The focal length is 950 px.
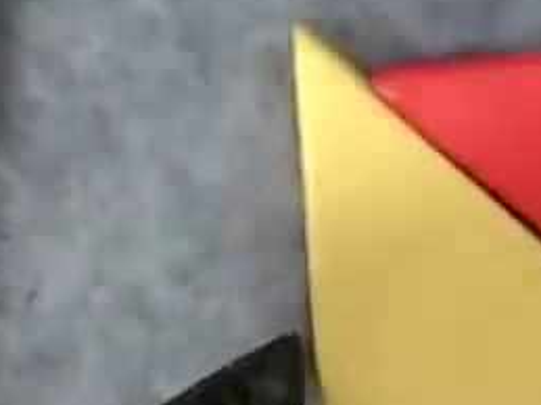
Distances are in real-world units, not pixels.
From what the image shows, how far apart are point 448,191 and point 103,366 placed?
53mm

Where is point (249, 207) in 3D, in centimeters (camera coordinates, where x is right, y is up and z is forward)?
(-0.3, -0.1, 12.1)

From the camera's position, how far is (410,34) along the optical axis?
0.112 meters

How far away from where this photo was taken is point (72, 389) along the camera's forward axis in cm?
13.1

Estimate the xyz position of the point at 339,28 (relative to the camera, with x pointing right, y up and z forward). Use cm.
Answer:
(0.8, 2.1, 11.3)

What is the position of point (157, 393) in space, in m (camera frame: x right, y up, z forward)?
(-0.015, -0.026, 0.130)

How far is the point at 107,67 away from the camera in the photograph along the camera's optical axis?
0.384ft

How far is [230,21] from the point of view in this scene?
114 millimetres

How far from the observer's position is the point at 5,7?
4.56 inches

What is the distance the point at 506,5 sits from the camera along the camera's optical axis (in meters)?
0.110

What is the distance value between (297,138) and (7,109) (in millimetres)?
36

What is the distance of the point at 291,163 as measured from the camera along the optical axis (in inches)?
4.67

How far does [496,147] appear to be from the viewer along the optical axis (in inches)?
4.29

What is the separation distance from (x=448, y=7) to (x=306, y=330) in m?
0.045

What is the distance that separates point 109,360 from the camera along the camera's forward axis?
0.129 metres
